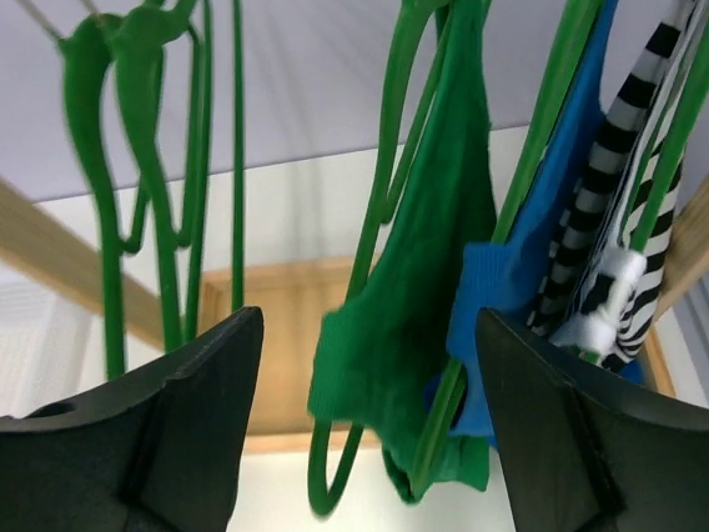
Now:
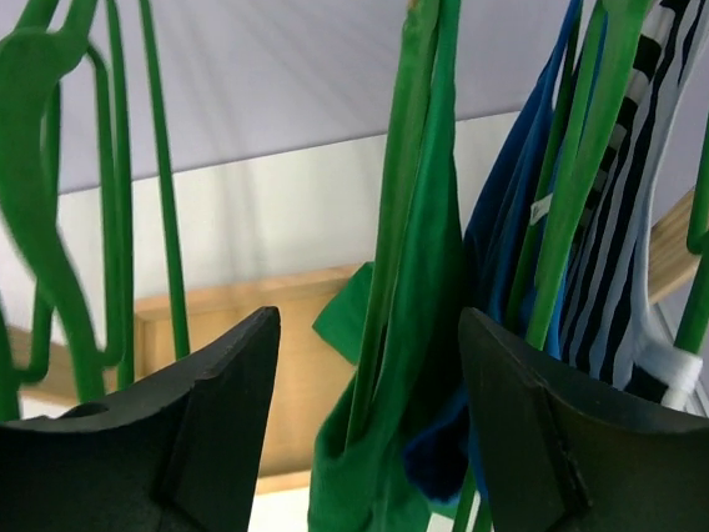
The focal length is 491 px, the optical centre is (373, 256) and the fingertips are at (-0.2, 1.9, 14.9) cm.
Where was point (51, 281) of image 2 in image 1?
[148, 174]
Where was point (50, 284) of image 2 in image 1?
[148, 176]
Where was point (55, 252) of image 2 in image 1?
[152, 154]
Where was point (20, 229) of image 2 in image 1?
[132, 130]
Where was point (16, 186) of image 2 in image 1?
[132, 101]
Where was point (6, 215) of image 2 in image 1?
[124, 118]
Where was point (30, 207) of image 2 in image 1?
[139, 117]
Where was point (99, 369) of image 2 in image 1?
[173, 249]
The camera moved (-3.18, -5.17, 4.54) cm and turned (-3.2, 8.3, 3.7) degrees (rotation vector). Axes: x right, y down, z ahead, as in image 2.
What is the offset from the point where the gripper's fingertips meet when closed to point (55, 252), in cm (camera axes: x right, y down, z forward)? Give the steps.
Same point in image 1: (152, 154)
Lens distortion: small
Corrected for the turn = (152, 154) rotated by (3.2, -8.3, -3.7) degrees = (48, 134)
Parallax in y = 134 − 252 = -118 px
Pixels from centre = 134 − 256 = -122 px
Depth = (focal length × move down − pixels from centre × move ahead) ÷ parallax = (491 × (-5.17) − (-122) × 4.54) ÷ (-118) = (-2538.47 − (-553.88)) ÷ (-118) = -1984.59 ÷ (-118) = 16.8 cm
Right of the camera ≈ -11.0 cm
Down from the camera ≈ -0.1 cm
From the fingertips = (right, down, depth) − fingertips = (-11.0, -0.1, 16.8) − (-0.2, 1.9, 14.9) = (-10.8, -2.0, 1.9) cm
Would closing now pinch that exact spot? no
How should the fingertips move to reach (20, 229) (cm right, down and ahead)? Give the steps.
Same point in image 1: (132, 130)
Lens distortion: small
Corrected for the turn = (132, 130) rotated by (3.2, -8.3, -3.7) degrees = (22, 107)
Parallax in y = 107 − 229 = -122 px
Pixels from centre = 107 − 256 = -149 px
Depth = (focal length × move down − pixels from centre × move ahead) ÷ parallax = (491 × (-5.17) − (-149) × 4.54) ÷ (-122) = (-2538.47 − (-676.46)) ÷ (-122) = -1862.01 ÷ (-122) = 15.3 cm
Right of the camera ≈ -11.2 cm
Down from the camera ≈ -0.9 cm
From the fingertips = (right, down, depth) − fingertips = (-11.2, -0.9, 15.3) − (-0.2, 1.9, 14.9) = (-11.0, -2.8, 0.4) cm
Would closing now pinch that exact spot? no
